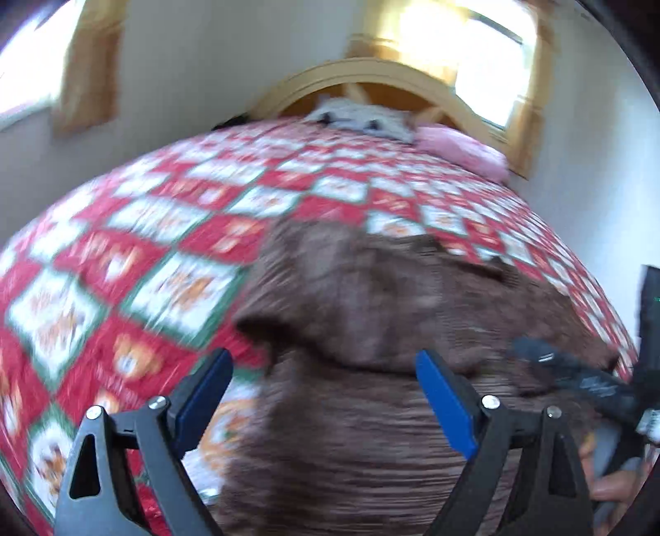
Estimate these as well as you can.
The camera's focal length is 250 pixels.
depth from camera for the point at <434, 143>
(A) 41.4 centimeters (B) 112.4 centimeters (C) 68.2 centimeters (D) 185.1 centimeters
B
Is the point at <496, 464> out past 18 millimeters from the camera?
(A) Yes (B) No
A
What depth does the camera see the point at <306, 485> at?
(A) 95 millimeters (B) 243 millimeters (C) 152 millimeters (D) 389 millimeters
A
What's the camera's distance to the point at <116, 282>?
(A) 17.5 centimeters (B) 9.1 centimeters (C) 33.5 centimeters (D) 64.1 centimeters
A
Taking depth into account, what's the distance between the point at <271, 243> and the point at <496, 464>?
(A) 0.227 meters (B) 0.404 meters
A
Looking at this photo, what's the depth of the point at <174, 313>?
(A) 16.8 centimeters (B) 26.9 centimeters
A
